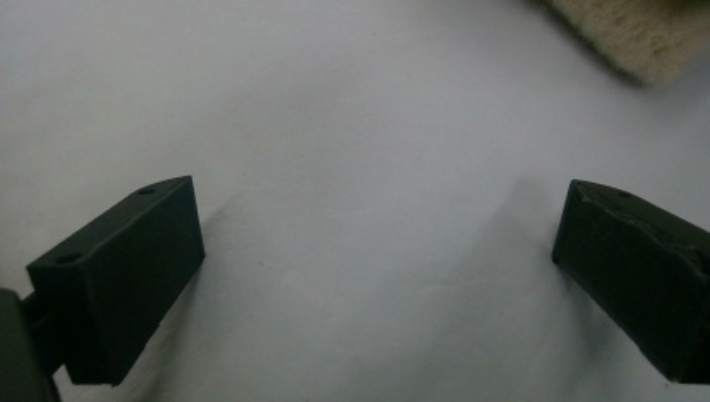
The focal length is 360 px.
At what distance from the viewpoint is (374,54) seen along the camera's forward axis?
127 millimetres

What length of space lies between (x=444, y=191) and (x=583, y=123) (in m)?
0.06

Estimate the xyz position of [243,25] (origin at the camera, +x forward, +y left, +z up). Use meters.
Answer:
(0.131, 0.040, 0.064)

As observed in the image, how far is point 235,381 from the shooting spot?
0.280ft

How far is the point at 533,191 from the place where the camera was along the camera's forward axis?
107 millimetres

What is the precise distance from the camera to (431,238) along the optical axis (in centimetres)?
10.0

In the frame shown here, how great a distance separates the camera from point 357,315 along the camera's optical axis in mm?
92

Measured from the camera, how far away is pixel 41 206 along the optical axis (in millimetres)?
102

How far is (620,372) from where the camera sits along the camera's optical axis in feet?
0.29

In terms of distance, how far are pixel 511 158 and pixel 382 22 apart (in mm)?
69

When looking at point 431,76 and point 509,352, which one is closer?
point 509,352

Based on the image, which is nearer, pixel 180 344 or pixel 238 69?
pixel 180 344

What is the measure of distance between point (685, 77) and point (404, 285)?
127 mm

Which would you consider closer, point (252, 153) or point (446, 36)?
point (252, 153)

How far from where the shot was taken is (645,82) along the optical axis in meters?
0.13

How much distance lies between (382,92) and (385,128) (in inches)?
0.55

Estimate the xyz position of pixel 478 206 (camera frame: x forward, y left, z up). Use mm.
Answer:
(104, -35, -2)

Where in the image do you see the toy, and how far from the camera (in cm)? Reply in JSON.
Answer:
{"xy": [637, 39], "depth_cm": 11.7}
